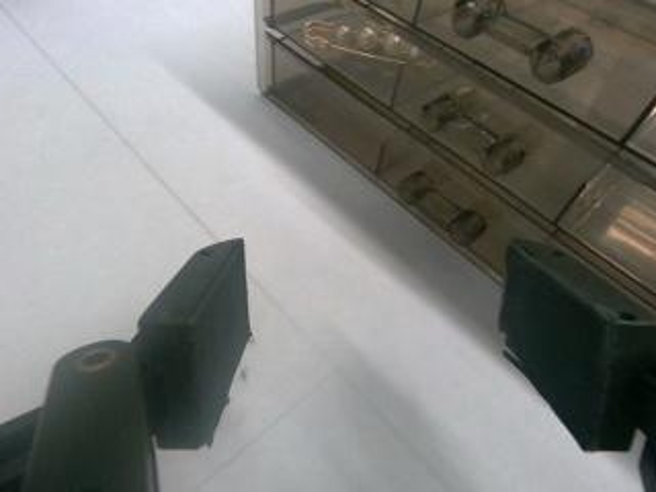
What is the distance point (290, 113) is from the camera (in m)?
0.218

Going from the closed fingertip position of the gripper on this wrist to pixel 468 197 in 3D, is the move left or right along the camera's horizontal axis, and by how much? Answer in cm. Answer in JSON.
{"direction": "right", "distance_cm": 4.0}

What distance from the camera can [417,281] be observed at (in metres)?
0.168

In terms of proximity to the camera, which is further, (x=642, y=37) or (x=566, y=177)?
(x=566, y=177)

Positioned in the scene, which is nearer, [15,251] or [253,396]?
[253,396]

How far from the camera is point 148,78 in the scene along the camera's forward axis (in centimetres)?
23.1

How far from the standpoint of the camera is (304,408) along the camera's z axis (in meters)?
0.138

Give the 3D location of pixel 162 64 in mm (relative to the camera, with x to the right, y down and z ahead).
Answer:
(-88, -98, 240)

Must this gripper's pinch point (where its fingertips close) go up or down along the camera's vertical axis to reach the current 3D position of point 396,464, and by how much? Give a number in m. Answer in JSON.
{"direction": "down", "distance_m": 0.058}

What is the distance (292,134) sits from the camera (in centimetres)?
21.3

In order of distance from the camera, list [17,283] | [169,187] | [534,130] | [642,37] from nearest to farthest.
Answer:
[642,37], [534,130], [17,283], [169,187]

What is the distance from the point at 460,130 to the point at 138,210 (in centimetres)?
12.6

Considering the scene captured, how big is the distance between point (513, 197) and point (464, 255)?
3.6 cm

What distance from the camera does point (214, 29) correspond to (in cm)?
26.4

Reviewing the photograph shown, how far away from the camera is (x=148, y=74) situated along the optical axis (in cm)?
23.3

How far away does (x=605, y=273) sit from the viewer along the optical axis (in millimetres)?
135

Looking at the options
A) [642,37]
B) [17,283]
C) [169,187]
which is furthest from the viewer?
[169,187]

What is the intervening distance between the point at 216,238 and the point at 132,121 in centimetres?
8.3

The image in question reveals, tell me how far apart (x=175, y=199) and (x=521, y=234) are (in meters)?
0.134

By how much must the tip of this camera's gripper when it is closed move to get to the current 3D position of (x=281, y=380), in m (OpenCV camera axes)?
(-0.025, 0.037, 0.030)

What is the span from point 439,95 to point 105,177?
0.454 feet

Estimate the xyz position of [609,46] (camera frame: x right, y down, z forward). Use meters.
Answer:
(0.067, -0.047, 0.104)

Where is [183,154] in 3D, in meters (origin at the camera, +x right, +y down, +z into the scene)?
(-0.064, -0.041, 0.200)

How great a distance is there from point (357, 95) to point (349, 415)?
0.119m

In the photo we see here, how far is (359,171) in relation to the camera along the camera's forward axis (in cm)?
20.0

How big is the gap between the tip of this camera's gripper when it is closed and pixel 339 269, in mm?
57

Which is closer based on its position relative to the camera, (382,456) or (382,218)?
(382,456)
